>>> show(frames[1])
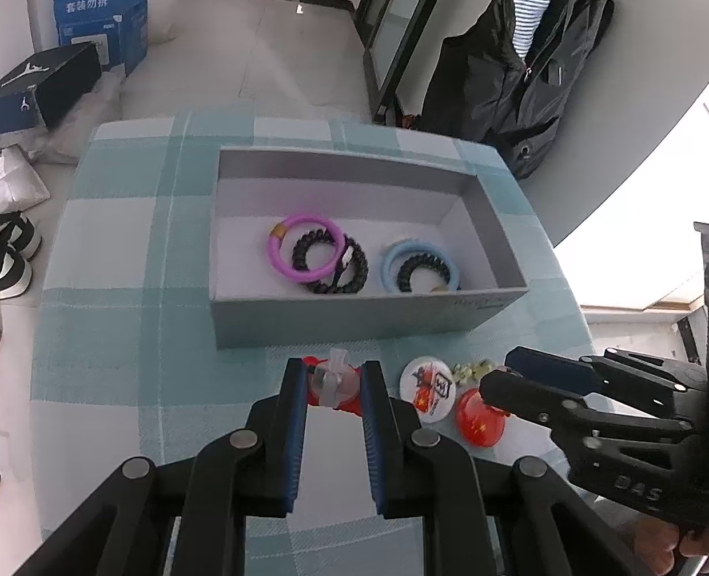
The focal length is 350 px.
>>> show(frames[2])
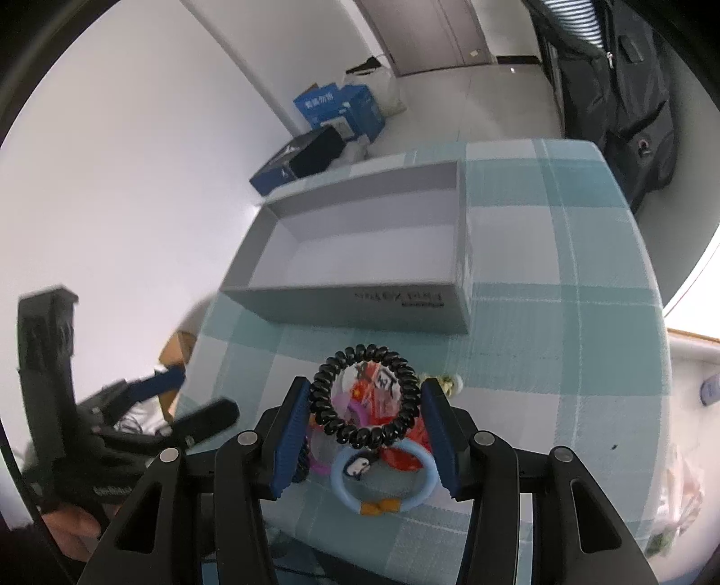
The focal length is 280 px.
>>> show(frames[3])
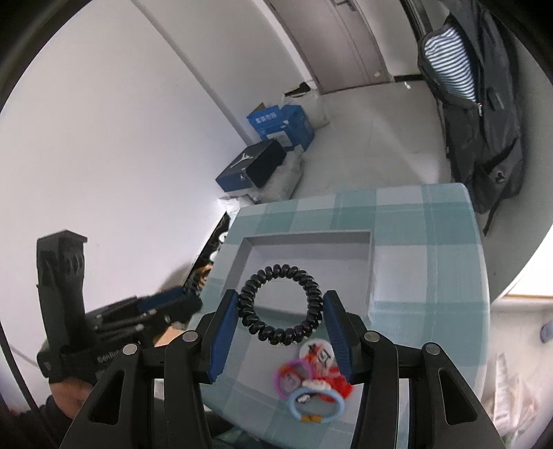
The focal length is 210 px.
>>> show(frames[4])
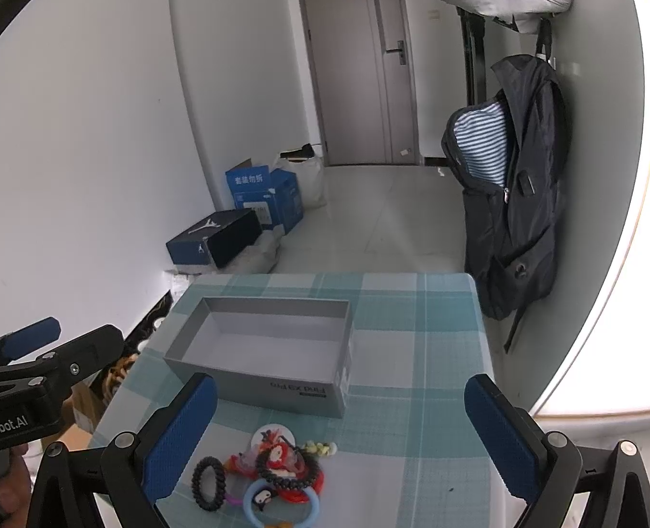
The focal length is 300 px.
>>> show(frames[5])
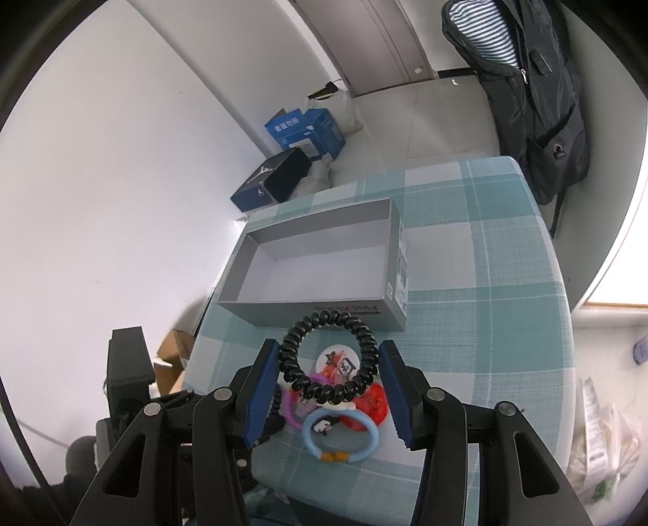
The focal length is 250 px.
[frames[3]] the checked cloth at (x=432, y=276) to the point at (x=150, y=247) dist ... 105.1 cm.
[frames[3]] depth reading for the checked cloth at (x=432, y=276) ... 20.0 cm.
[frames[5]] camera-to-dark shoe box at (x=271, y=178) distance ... 96.7 cm.
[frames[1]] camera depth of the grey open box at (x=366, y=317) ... 17.9 cm.
